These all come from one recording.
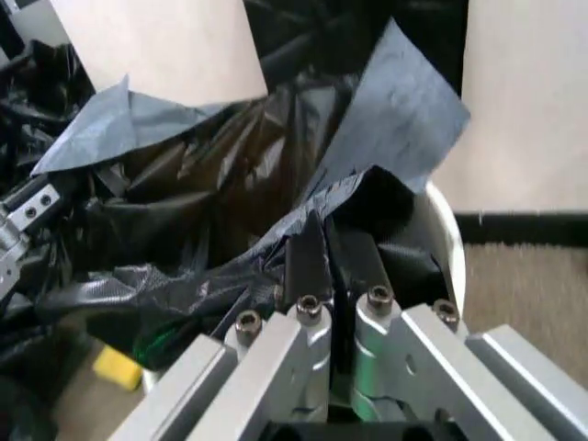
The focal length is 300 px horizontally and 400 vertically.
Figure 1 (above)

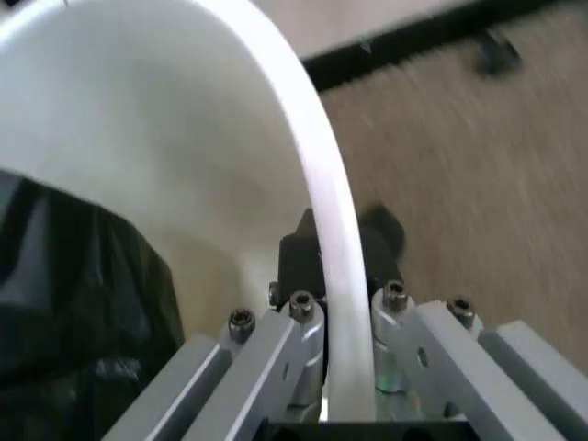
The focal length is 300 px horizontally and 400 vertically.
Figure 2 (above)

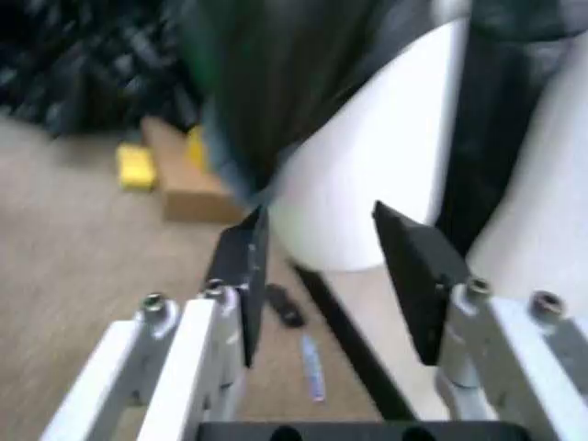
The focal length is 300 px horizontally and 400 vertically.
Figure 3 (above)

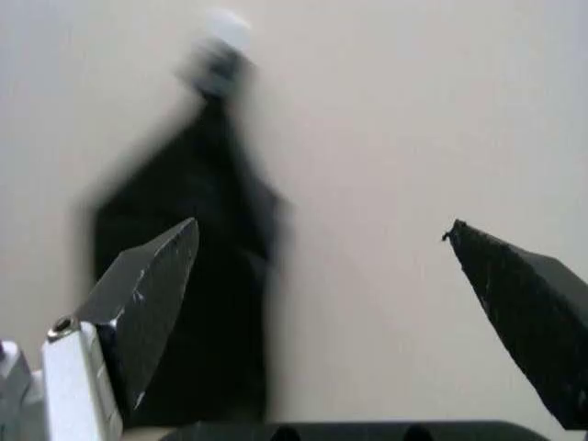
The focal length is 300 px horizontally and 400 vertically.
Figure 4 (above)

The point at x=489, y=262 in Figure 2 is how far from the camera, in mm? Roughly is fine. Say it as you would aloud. three hundred thirty millimetres
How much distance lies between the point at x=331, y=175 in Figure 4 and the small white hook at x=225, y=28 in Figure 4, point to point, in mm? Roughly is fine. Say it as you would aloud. one hundred ninety-two millimetres
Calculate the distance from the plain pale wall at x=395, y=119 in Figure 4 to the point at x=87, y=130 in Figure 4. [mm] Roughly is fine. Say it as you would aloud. four hundred eleven millimetres
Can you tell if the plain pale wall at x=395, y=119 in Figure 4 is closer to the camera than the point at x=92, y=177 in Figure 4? yes
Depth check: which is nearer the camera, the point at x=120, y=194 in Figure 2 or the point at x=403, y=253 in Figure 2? the point at x=120, y=194 in Figure 2
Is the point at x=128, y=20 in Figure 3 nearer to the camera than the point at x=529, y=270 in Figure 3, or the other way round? the point at x=529, y=270 in Figure 3
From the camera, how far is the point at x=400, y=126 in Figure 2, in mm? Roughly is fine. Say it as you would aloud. four hundred six millimetres
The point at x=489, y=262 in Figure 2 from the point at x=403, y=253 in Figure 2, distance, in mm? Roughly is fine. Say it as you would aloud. eighty-nine millimetres
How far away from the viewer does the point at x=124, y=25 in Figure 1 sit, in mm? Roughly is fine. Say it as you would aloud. five hundred seventy millimetres
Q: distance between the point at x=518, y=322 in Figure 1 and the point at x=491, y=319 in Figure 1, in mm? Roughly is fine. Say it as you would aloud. thirty-three millimetres
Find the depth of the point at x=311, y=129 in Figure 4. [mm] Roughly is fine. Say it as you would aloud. three hundred seventy-one millimetres
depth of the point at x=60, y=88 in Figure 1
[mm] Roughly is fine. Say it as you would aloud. eight hundred two millimetres
